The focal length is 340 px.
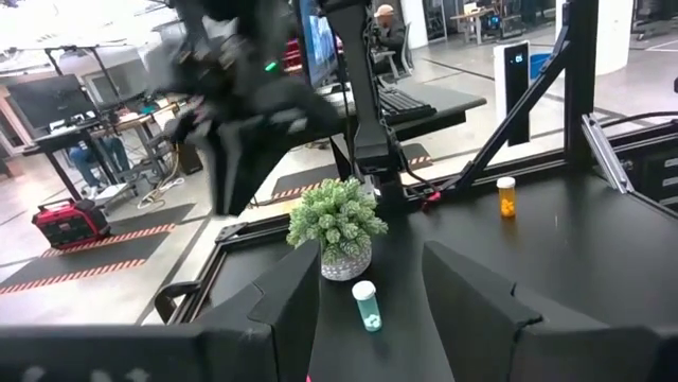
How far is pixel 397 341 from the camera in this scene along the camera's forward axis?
43.5 centimetres

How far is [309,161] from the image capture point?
3.42m

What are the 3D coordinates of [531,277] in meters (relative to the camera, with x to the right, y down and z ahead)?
(0.260, 0.115, 0.468)

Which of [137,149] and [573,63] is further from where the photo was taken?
[137,149]

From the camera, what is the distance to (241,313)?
0.201 ft

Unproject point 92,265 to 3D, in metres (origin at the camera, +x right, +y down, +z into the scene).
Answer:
(-2.024, 0.582, 2.755)

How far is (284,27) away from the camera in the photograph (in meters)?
0.30

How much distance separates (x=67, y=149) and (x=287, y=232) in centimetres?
406.5

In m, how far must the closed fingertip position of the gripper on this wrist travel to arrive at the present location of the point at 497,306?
0.05

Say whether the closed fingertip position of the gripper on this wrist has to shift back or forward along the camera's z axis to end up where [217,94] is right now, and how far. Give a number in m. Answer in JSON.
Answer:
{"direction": "forward", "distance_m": 0.150}

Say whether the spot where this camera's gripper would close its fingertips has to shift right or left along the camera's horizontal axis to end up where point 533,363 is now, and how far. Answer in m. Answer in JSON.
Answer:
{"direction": "right", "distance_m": 0.020}

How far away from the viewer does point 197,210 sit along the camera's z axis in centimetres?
320.4

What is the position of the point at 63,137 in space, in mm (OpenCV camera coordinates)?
(-2915, -589, 3542)

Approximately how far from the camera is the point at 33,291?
2632 millimetres

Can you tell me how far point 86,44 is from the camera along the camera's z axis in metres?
3.86

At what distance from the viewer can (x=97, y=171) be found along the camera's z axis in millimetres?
3855

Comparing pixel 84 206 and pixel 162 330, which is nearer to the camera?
pixel 162 330

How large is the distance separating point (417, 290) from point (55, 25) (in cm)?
510.5

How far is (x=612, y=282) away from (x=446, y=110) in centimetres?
73.2

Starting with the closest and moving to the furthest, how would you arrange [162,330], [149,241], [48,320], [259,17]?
[162,330] → [259,17] → [48,320] → [149,241]

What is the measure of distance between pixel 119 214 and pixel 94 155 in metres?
0.76

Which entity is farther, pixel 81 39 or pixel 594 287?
pixel 81 39

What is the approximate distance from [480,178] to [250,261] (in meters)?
0.50

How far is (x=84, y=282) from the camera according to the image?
99.93 inches

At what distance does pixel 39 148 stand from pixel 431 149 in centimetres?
390.8

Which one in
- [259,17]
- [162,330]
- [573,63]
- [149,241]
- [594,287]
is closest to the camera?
[162,330]

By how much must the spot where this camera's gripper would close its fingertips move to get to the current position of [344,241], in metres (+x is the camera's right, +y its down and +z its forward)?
(-0.006, 0.051, 0.397)
